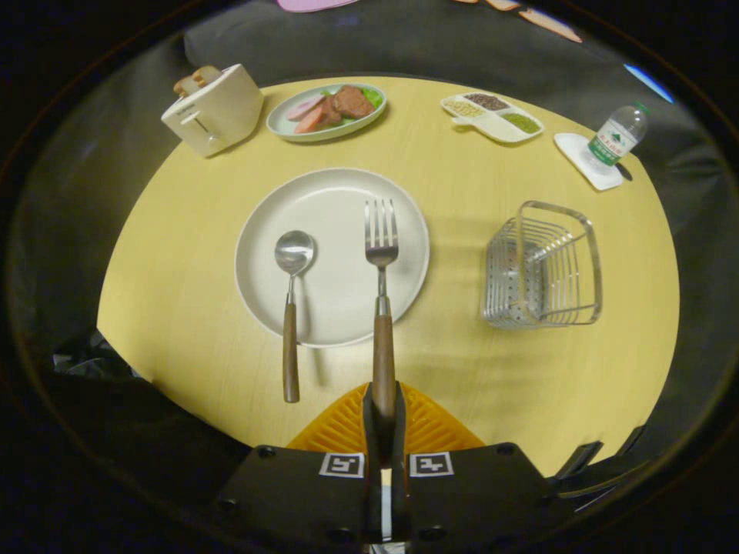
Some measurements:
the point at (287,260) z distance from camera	11 inches
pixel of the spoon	(291,300)
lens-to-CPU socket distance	CPU socket not found
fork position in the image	(381,253)
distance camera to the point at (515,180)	11 inches
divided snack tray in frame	yes
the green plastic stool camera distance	green plastic stool not found
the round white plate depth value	11 inches
